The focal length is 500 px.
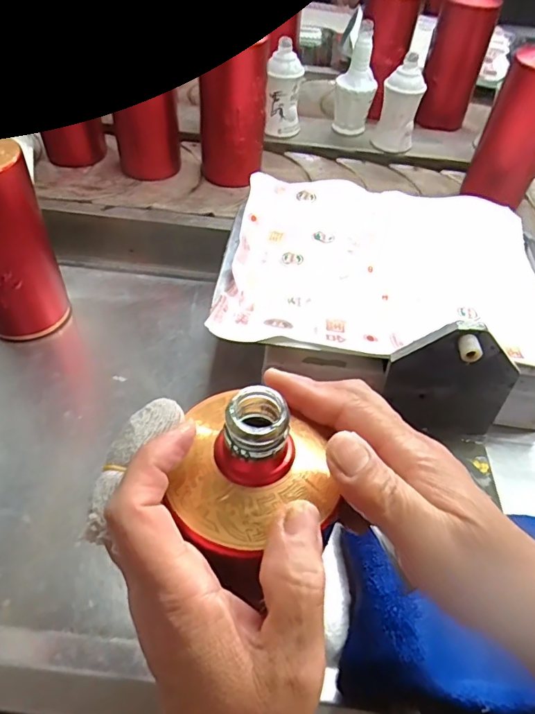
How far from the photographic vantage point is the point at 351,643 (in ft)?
0.999

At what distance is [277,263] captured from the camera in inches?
20.61

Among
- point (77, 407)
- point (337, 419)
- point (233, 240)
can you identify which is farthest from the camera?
point (233, 240)

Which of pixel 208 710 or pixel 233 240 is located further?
pixel 233 240

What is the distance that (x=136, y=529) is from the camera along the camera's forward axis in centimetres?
17.6

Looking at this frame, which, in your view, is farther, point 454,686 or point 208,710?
point 454,686

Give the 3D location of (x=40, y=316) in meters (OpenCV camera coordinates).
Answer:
(-0.232, -0.041, 0.510)

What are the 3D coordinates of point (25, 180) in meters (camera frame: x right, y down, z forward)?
(-0.210, -0.153, 0.433)

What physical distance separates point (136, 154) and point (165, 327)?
282mm

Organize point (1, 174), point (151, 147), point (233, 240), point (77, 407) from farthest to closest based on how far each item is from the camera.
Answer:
point (151, 147) > point (233, 240) > point (77, 407) > point (1, 174)

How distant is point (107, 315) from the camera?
1.774 ft

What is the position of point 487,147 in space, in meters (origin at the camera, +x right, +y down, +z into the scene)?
(0.288, -0.273, 0.651)

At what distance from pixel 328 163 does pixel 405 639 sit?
0.629 meters

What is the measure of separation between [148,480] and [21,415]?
1.028 ft

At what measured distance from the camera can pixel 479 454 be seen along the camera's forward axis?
0.430 metres

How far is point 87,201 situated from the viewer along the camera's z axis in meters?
0.620

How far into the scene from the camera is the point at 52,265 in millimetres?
496

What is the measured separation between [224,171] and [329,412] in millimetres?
520

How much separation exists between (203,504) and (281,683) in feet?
0.222

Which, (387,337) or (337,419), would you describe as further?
(387,337)

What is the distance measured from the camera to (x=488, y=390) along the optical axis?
397mm

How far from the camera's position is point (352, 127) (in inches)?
29.74

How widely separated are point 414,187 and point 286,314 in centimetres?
36.5
